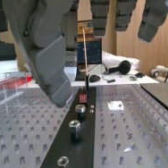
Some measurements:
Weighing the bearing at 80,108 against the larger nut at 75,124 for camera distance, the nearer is the larger nut.
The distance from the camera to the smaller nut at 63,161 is 15 cm.
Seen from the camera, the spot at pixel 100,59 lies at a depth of 114 cm.
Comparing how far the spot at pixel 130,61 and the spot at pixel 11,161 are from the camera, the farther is the spot at pixel 130,61.
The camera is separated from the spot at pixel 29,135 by 25 cm.
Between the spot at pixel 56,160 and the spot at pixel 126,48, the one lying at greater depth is the spot at pixel 126,48.
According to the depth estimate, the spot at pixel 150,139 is 20 cm from the camera.
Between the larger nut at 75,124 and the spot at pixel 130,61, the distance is 112 cm.
